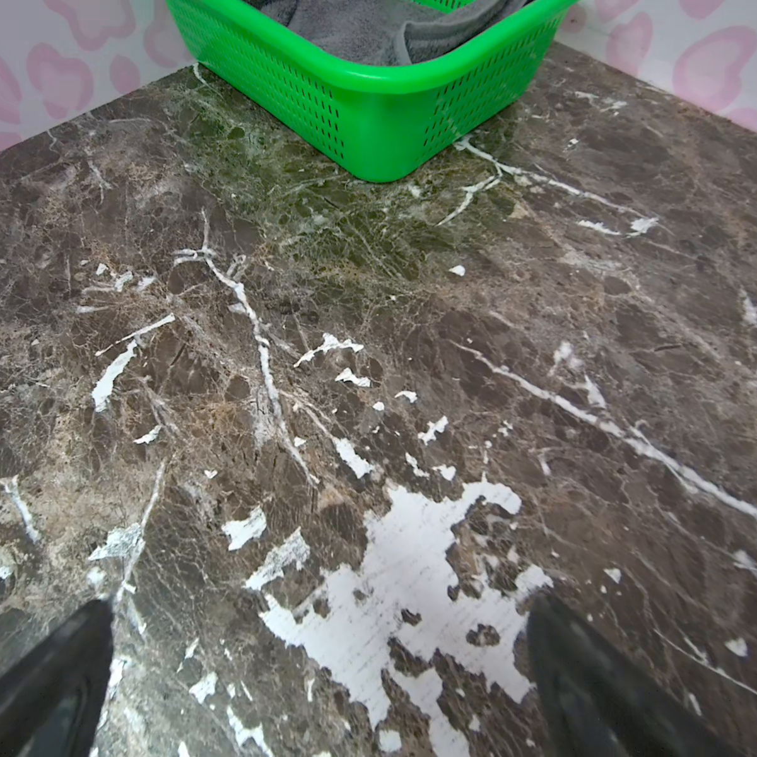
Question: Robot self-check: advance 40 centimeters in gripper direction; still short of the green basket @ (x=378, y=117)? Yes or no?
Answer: no

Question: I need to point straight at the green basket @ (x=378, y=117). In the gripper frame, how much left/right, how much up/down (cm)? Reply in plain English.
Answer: Move 4.4 centimeters to the right and 10.5 centimeters up.

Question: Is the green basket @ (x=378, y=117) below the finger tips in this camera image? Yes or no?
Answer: No.

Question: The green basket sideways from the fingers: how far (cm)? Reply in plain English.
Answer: Just about 4.4 centimeters to the right.

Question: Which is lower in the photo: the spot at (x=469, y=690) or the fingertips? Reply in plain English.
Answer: In the photo, the spot at (x=469, y=690) appears lower than the fingertips.

